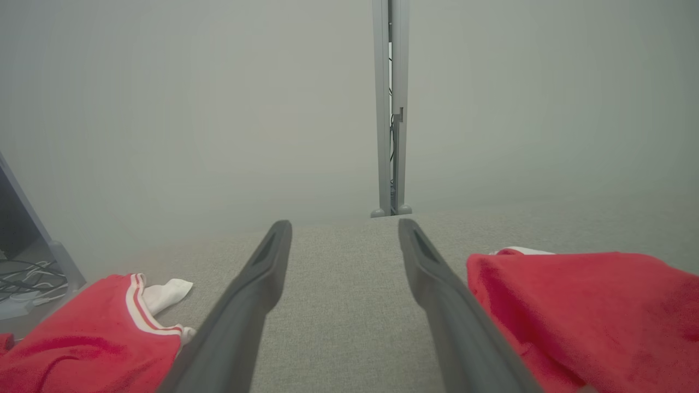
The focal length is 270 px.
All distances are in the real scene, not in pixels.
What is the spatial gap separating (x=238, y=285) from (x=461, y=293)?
61 millimetres

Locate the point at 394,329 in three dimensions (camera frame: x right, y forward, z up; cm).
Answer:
(4.0, 23.8, -10.8)

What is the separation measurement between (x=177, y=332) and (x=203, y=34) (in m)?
0.583

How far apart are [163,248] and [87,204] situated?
18.44 inches

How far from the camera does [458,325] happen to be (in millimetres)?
64

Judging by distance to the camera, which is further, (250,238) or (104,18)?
(104,18)

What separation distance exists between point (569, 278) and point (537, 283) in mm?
25

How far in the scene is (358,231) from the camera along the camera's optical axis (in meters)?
0.414

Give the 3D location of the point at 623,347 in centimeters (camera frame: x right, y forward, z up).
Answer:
(15.7, 14.4, -7.9)

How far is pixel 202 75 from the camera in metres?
0.569

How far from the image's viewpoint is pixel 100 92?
0.564 metres

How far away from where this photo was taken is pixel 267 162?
66.4 centimetres

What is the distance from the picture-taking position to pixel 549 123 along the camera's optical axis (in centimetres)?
66.2

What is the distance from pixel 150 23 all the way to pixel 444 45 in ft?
2.020

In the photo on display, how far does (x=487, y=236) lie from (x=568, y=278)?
0.173m

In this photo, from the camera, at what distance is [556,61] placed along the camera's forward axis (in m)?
0.599

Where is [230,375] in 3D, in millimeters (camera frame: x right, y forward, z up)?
(-24, 54, -34)

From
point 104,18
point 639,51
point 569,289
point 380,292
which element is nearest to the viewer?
point 569,289

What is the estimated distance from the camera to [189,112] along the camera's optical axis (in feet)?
1.967

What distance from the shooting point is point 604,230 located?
1.173 feet

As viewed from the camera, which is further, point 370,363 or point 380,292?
point 380,292

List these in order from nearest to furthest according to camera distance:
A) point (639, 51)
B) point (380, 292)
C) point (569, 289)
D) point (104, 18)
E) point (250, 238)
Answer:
point (569, 289), point (380, 292), point (250, 238), point (104, 18), point (639, 51)

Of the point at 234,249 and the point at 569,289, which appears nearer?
the point at 569,289
